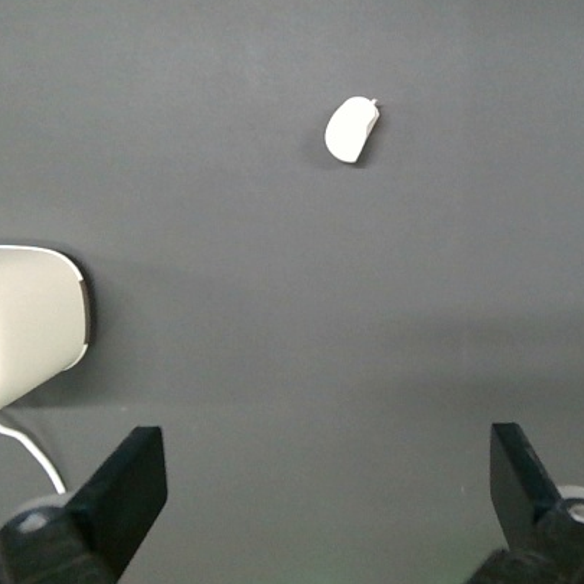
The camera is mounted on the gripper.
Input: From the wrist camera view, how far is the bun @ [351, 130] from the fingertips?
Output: 41.8 centimeters
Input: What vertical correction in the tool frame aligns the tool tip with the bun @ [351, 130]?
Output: up 14.4 centimeters
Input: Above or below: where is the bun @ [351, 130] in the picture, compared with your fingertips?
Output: above
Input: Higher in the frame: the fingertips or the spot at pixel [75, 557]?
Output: the fingertips
